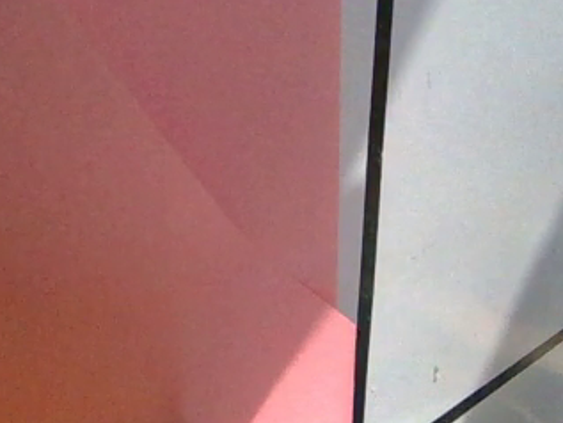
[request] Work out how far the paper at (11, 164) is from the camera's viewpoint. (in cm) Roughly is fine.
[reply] 6
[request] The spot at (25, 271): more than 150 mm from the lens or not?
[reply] No
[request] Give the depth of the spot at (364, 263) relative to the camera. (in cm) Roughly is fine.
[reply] 11
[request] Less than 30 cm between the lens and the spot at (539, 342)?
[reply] Yes
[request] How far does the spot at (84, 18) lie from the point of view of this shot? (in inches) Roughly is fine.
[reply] 3
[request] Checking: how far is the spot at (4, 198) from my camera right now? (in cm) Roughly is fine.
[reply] 6
